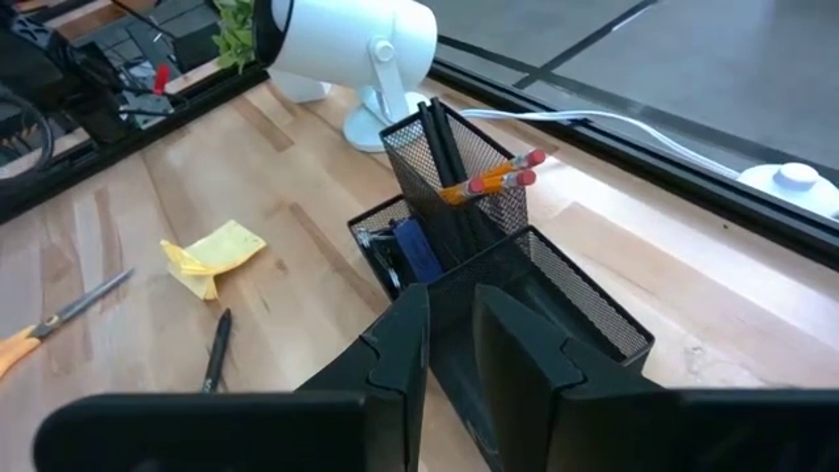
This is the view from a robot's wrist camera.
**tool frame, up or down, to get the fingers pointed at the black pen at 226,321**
down

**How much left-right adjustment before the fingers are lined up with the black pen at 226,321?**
17 cm left

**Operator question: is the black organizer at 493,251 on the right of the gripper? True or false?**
true

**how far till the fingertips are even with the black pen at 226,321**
about 20 cm

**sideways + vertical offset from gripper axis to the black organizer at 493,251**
4 cm right, then 5 cm down

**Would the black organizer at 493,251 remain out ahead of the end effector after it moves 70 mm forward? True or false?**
true

